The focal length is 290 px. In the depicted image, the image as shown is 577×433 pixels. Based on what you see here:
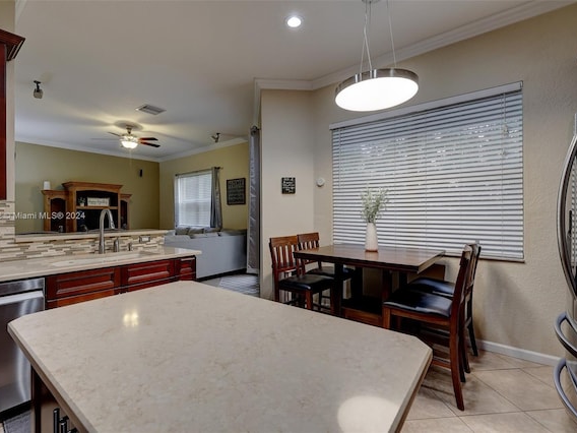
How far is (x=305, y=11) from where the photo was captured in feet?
7.83

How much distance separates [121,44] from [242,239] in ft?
12.4

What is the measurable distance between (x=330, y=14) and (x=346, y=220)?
6.63 ft

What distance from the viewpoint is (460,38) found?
8.84 ft

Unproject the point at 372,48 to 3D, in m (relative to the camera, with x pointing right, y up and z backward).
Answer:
(0.84, 1.69, -2.95)

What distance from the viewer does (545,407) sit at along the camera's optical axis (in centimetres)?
185

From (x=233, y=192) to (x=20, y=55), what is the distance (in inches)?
157

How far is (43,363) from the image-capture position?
0.70 metres

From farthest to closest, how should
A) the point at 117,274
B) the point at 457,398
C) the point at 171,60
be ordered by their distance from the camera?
1. the point at 171,60
2. the point at 117,274
3. the point at 457,398

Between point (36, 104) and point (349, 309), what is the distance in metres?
5.17

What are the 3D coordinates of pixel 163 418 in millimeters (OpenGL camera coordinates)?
(-222, -356, -506)

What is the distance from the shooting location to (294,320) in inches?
38.3

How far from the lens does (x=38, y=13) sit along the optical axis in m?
2.32

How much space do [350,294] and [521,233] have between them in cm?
168

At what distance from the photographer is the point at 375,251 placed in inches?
105

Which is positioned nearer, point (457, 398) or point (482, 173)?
point (457, 398)

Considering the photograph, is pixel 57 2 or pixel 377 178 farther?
pixel 377 178

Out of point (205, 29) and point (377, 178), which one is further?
point (377, 178)

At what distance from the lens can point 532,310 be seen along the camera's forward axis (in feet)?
7.91

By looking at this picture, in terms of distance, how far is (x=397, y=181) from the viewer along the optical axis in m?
3.07

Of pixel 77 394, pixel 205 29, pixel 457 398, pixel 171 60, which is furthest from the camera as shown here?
pixel 171 60

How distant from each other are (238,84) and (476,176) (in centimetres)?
287

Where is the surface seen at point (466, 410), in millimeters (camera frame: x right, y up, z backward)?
(1097, -1194, -1828)
